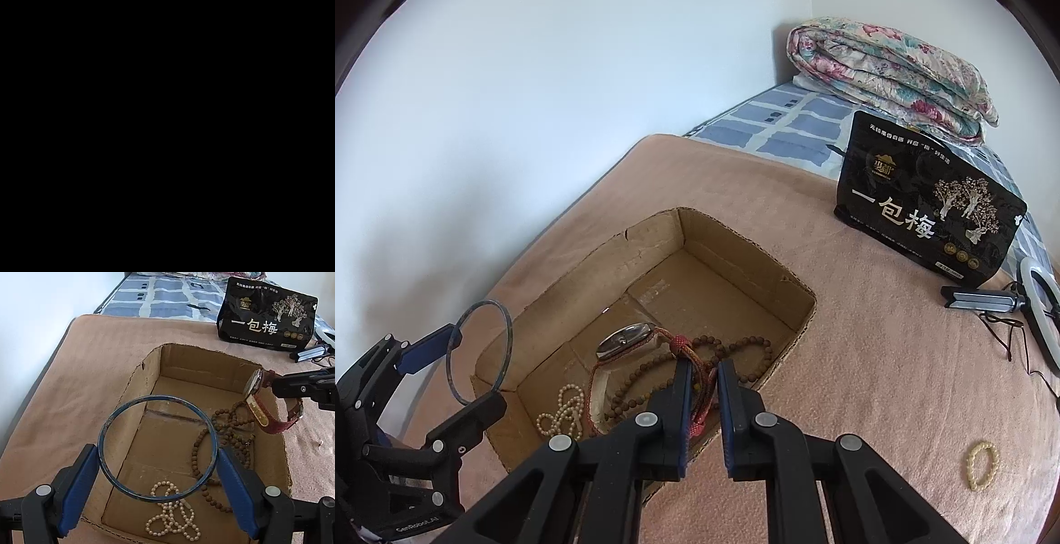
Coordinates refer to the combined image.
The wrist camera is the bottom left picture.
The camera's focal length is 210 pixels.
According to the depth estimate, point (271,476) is 19 centimeters from the camera.
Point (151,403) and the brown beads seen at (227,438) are 11 centimeters apart.
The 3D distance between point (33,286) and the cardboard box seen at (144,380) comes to 26 centimeters.
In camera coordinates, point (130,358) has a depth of 37 centimeters.
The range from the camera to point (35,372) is 32 centimeters.
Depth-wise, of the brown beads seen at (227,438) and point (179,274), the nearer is the brown beads seen at (227,438).
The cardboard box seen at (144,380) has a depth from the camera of 28 centimeters.
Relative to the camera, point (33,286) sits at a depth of 26 centimeters.
